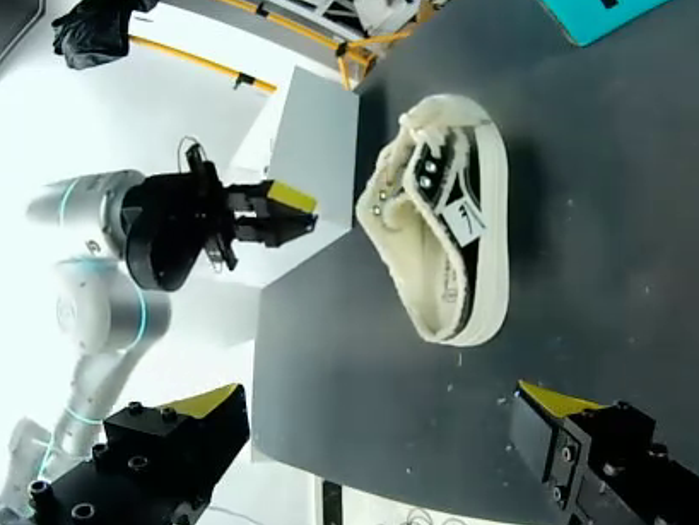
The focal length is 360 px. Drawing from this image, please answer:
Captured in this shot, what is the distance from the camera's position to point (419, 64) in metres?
0.487

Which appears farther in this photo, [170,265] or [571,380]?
[170,265]

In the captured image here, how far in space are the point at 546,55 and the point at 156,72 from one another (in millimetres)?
1970

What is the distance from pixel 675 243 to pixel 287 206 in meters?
0.294

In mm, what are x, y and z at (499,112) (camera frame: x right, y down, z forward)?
(154, -158, 329)

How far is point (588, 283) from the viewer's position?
8.57 inches

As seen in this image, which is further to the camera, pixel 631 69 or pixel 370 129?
pixel 370 129

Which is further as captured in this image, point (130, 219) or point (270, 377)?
point (270, 377)

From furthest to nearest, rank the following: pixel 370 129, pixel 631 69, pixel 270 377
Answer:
pixel 270 377 → pixel 370 129 → pixel 631 69

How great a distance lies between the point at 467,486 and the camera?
0.842ft

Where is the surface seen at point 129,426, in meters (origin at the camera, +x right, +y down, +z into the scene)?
(-0.053, 0.038, 0.067)

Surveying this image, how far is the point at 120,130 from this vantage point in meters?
1.426

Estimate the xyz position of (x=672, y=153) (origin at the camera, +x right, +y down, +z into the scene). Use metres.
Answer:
(0.226, -0.079, 0.169)

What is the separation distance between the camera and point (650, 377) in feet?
0.527

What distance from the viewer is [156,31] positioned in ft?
4.987

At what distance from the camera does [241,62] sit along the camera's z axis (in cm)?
179.3

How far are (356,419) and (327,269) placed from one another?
0.241m

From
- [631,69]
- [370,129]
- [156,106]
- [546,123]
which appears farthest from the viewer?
[156,106]

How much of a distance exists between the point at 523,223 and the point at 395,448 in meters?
0.261

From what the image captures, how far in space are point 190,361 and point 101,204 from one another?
4.290 ft

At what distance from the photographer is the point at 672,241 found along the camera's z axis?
0.542 feet

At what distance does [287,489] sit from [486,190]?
173.5 centimetres

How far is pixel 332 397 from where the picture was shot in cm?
47.2
